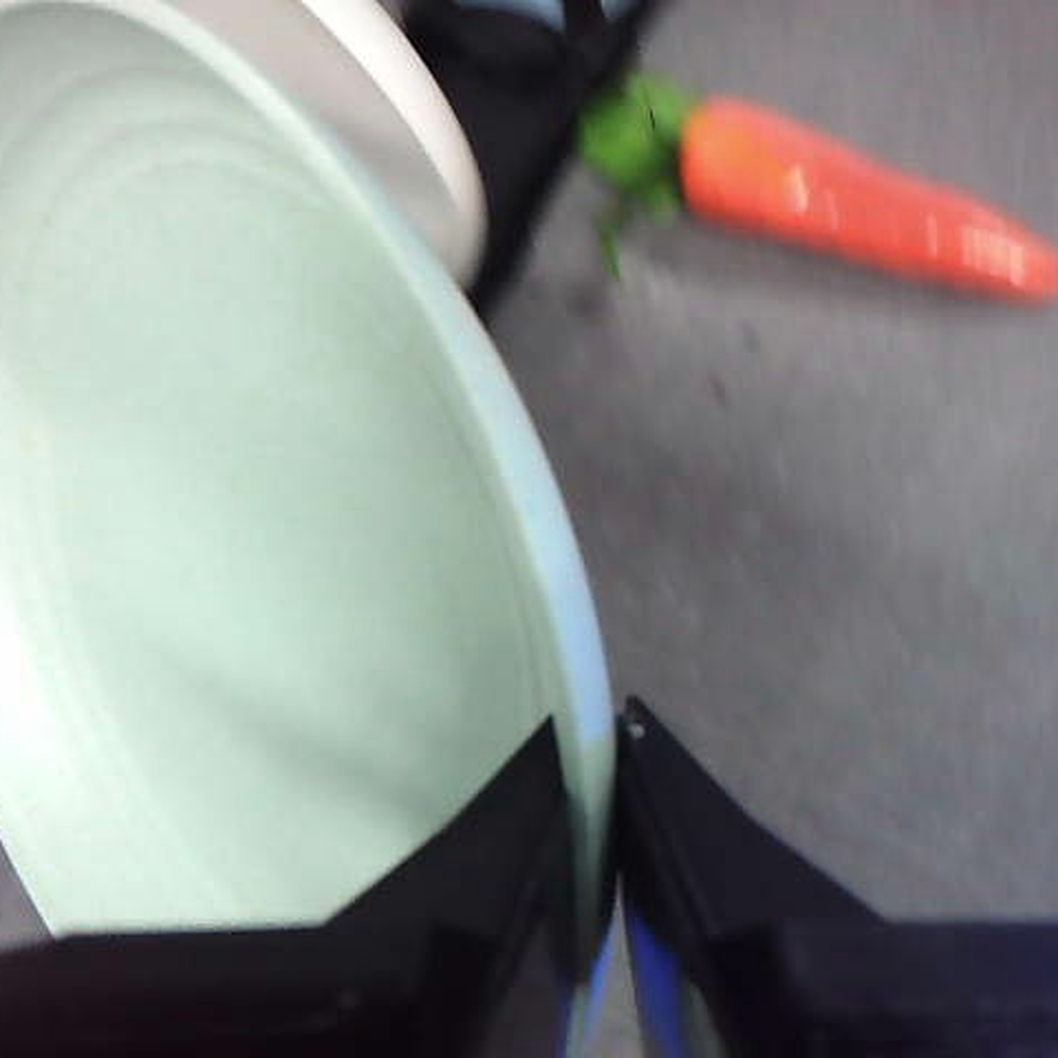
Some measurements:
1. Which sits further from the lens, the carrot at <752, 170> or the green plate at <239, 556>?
the carrot
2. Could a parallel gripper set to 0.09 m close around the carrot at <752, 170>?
yes
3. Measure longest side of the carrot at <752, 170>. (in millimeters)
189 mm
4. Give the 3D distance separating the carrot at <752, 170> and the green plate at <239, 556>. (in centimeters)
25.1 cm
